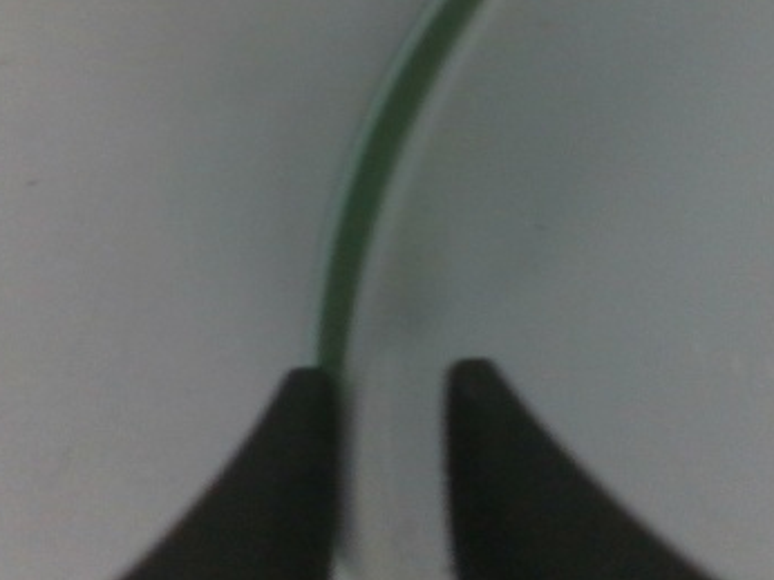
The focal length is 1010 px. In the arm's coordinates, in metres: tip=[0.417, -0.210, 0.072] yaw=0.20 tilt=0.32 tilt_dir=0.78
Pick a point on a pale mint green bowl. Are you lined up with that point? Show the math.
Pale mint green bowl: at (374, 162)
Going straight down, the gripper lands at: (312, 326)
Error right in the image ~ 0.011 m
Error up in the image ~ 0.026 m
Image right, in the arm's axes = (cos(yaw), sin(yaw)) = (cos(0.20), sin(0.20)) = (0.980, 0.199)
Image up, in the arm's axes = (-sin(yaw), cos(yaw)) = (-0.199, 0.980)
Move = error right * image right + error up * image up = 0.011 * (0.980, 0.199) + 0.026 * (-0.199, 0.980) = (0.006, 0.028) m
Goal = tip + move = (0.417, -0.210) + (0.006, 0.028) = (0.423, -0.182) m
Length of the move = sqrt(0.006**2 + 0.028**2) = 0.029 m
Lined up (within 0.02 m)? 0.029 >= 0.02, so no
